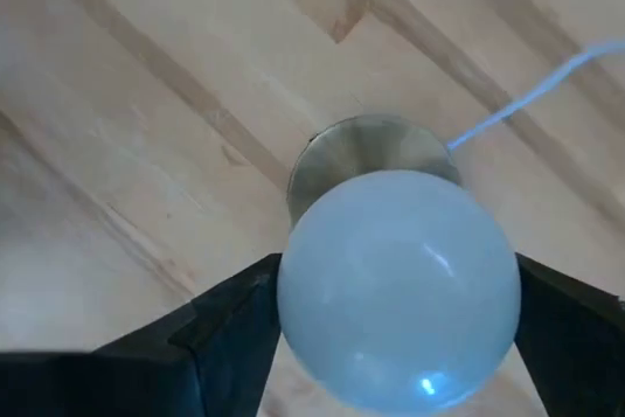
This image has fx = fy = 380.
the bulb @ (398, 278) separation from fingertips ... 2.8 cm
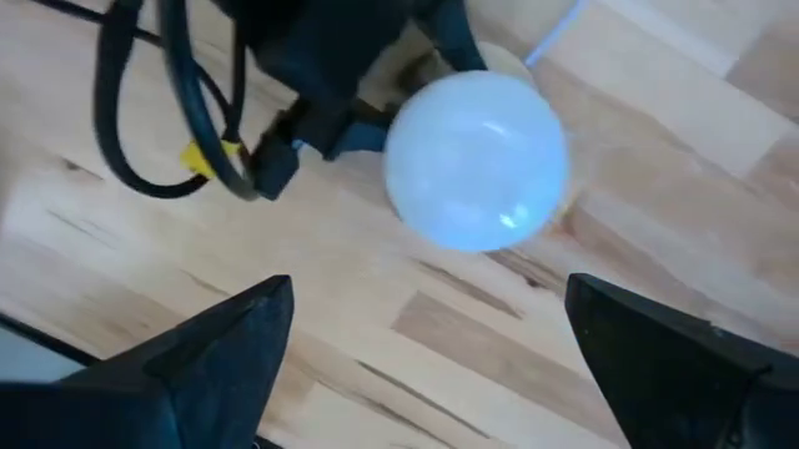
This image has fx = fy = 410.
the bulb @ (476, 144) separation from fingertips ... 4.6 cm
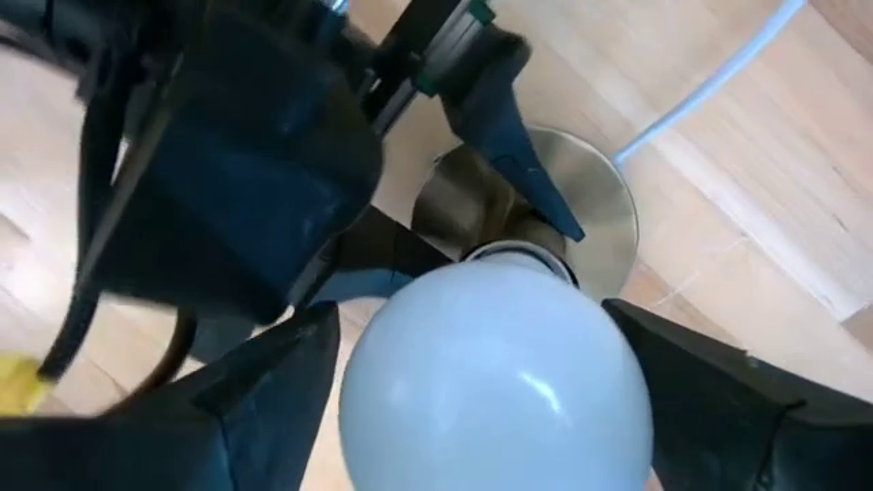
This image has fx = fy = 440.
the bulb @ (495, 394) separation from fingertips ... 3.2 cm
